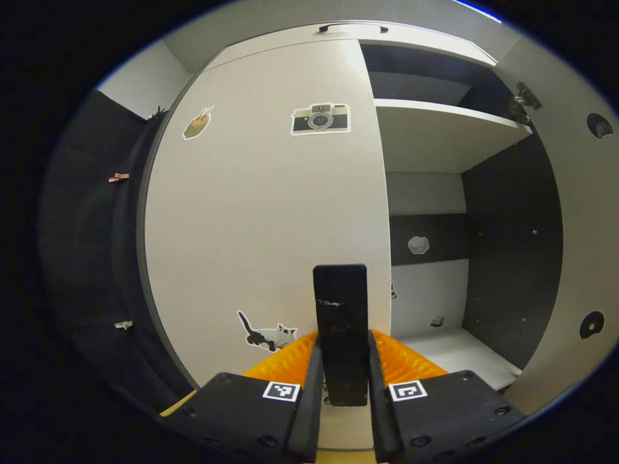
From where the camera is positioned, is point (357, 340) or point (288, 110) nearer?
point (357, 340)

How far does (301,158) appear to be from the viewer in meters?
0.155

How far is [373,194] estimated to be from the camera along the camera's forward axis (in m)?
0.143

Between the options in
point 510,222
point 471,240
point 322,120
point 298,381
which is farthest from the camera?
point 471,240

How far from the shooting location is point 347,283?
11.0 centimetres

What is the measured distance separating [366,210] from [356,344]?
0.342 ft

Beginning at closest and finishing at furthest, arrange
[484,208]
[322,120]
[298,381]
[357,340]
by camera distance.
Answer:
[298,381]
[357,340]
[322,120]
[484,208]

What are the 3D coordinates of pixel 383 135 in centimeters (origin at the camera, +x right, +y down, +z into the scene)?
(10.2, -16.2, 25.8)

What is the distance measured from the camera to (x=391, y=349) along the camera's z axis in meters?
0.096

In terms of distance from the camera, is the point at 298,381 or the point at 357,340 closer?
the point at 298,381

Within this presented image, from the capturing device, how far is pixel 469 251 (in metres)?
0.375

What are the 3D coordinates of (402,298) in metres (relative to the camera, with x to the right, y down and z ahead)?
(0.211, 0.179, 0.422)

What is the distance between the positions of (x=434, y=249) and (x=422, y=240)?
4.1 cm

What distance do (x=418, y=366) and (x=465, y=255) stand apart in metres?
0.445

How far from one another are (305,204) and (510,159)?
1.135 ft

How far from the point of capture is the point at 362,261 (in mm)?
141

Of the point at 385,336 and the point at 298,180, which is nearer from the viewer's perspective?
the point at 385,336

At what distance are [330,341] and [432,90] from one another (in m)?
0.507

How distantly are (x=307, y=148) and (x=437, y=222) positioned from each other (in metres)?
0.389

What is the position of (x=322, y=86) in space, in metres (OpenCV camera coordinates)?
(0.004, -0.165, 0.157)

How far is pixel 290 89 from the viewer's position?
16.3 centimetres

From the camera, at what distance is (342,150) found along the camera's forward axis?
0.149 meters

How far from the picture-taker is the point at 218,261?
16.4 centimetres
